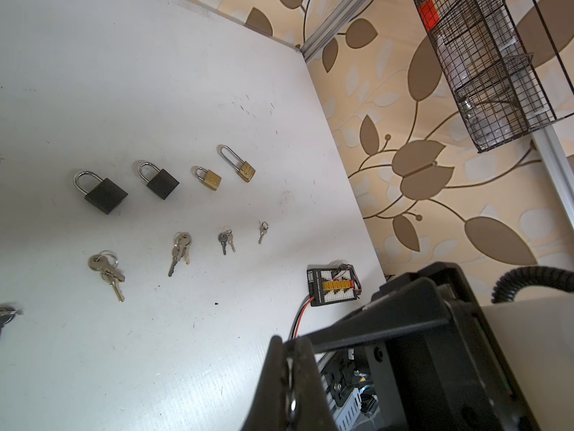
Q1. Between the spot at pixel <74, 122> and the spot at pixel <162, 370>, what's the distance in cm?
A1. 29.7

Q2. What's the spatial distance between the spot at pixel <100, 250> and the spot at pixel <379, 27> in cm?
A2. 79.2

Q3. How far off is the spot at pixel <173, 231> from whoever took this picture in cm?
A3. 33.7

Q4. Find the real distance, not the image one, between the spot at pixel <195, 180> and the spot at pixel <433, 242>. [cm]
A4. 62.7

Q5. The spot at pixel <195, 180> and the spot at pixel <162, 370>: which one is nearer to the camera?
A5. spot at pixel <162, 370>

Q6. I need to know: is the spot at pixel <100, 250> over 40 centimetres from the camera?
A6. nope

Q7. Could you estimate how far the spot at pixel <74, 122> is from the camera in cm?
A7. 29.8

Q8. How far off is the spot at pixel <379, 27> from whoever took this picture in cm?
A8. 65.1

